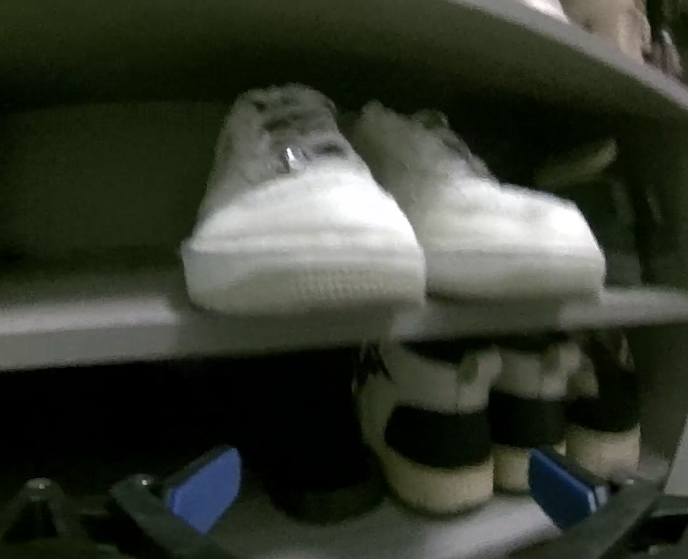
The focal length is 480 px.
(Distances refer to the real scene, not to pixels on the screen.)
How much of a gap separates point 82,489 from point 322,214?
312 millimetres

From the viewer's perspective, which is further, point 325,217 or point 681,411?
point 681,411

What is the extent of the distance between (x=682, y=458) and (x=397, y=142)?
0.42m

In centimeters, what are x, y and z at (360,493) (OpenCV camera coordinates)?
(1.1, 15.8, 32.7)

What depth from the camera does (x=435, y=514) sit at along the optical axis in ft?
1.06

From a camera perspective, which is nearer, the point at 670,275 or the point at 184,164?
the point at 670,275

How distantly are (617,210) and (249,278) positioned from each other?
306 mm

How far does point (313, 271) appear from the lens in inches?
7.15

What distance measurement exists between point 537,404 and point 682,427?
0.20m

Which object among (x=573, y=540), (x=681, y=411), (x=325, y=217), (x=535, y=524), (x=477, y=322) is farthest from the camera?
(x=681, y=411)

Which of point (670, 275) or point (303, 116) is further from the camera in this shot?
point (670, 275)

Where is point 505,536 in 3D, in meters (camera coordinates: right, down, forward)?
(0.119, 0.192, 0.303)

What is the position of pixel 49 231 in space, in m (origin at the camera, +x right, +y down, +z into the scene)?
(-0.316, -0.061, 0.437)

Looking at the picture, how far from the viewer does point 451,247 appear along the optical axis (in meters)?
0.23

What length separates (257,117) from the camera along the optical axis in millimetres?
276

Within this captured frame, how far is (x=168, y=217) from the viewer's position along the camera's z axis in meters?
0.48

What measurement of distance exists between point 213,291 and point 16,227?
38.8 cm

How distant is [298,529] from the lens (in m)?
0.31

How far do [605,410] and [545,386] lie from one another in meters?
0.08

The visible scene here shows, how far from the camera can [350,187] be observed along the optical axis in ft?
0.66

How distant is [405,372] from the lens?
34.0cm

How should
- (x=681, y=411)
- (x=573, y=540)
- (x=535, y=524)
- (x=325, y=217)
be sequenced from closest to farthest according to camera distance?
(x=573, y=540)
(x=325, y=217)
(x=535, y=524)
(x=681, y=411)

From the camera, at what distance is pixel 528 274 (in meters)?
0.23
